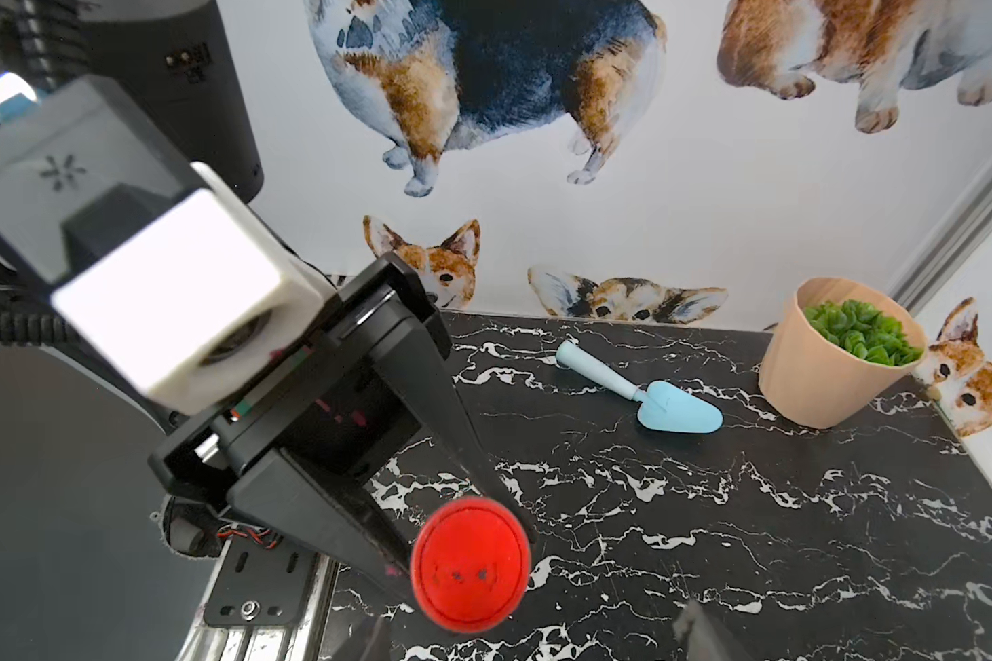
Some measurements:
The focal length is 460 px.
Q1. check: width of the red lid at column 471, row 563 < 0.06 meters?
A1. yep

Q2. Give an estimate of the distance between the red lid at column 471, row 563 and the blue trowel at column 674, row 410. (in metres) Tell me briefly.
A2. Around 0.433 meters, point to point.

